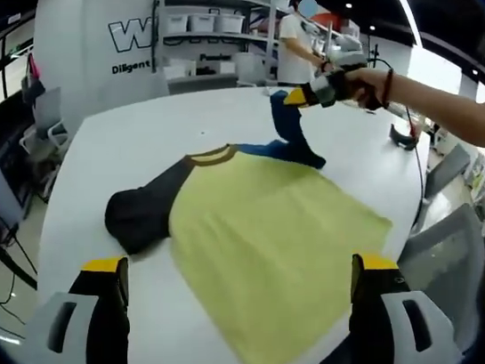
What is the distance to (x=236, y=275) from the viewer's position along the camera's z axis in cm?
23.1

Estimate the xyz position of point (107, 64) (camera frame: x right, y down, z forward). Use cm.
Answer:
(-171.4, -147.2, 157.4)

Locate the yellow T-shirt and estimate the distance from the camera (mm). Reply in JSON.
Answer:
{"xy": [274, 251], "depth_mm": 263}

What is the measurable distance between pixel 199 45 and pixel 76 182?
8.911 feet

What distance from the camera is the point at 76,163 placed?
39.7cm

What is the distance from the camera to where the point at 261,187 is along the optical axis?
1.216 ft

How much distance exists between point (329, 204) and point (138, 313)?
37.2cm

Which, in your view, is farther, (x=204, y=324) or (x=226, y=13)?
(x=226, y=13)

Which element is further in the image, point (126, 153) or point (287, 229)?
point (126, 153)

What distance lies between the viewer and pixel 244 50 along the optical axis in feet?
8.472

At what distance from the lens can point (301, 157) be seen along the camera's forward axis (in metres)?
0.457

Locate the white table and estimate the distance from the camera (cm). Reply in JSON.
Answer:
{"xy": [127, 144], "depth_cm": 49.1}

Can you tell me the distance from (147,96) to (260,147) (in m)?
0.894

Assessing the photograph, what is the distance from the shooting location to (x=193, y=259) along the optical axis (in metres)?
0.244

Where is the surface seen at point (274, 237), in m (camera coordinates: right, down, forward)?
(0.050, 0.087, 0.282)

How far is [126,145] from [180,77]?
169.5 cm

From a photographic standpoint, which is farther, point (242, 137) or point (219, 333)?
point (242, 137)

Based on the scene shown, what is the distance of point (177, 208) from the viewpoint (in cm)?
30.4

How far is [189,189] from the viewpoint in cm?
34.9
